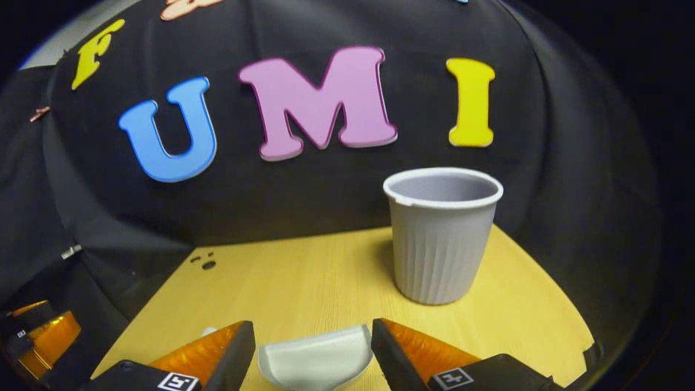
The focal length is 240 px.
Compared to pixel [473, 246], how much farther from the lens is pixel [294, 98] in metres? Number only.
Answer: 0.169
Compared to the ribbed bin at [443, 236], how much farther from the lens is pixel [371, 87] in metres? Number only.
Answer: 0.180
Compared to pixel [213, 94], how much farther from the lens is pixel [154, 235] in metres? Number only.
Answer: 0.123
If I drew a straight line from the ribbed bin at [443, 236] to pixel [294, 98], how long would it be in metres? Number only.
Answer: 0.461
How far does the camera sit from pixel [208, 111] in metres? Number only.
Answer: 0.492
